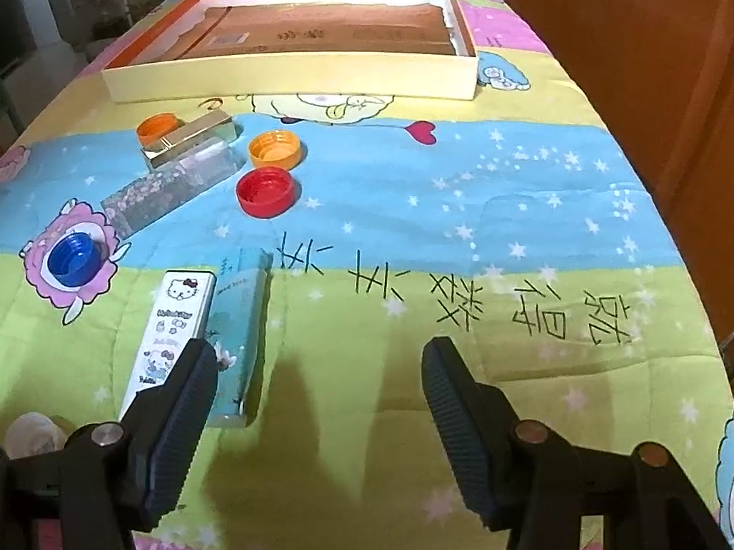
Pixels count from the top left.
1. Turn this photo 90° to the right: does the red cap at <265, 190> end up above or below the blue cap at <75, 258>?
below
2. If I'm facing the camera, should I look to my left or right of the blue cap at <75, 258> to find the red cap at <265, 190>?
left
